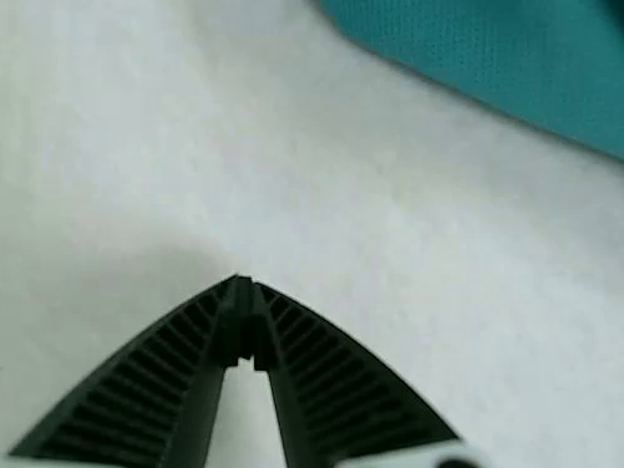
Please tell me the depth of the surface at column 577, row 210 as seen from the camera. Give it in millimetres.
In this image, the depth of the surface at column 577, row 210 is roughly 149 mm.
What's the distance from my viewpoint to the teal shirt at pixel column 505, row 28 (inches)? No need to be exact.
Measured from the camera, the teal shirt at pixel column 505, row 28 is 6 in away.
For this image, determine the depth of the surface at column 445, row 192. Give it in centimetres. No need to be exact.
The surface at column 445, row 192 has a depth from the camera of 15 cm.
